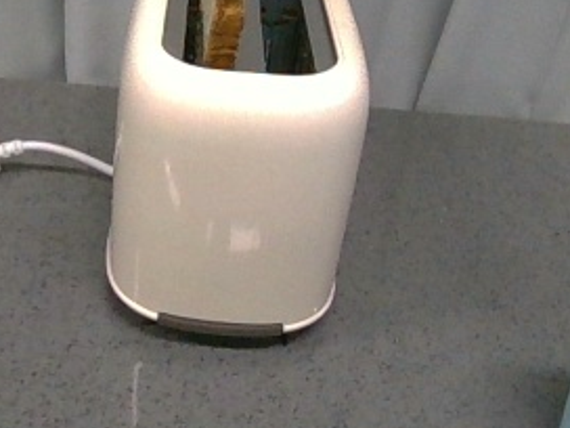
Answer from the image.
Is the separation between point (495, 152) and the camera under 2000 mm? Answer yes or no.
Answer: Yes
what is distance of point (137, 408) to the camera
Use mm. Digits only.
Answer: 445
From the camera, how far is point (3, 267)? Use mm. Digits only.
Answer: 514
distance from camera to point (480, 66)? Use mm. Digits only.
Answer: 723
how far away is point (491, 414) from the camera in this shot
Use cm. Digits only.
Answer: 48.4
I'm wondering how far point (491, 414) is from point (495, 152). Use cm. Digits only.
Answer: 28.9
